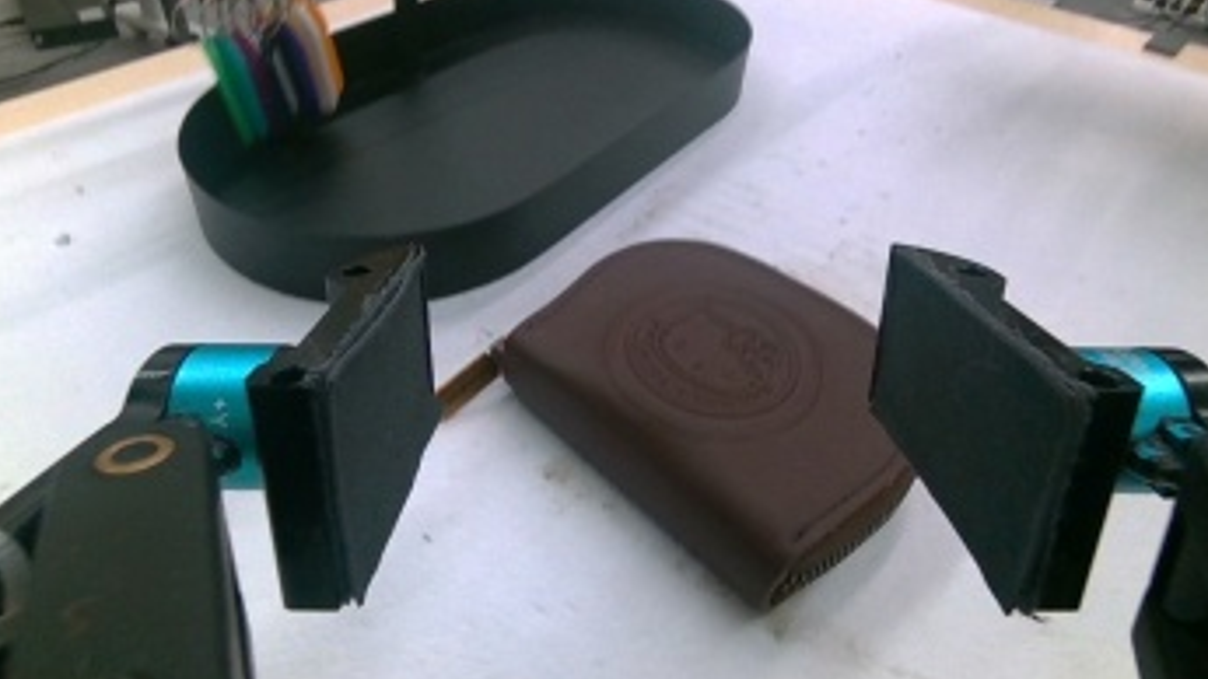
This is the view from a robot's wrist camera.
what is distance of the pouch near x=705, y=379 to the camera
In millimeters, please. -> Depth: 203 mm.
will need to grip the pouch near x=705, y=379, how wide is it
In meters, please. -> Just about 0.106 m.
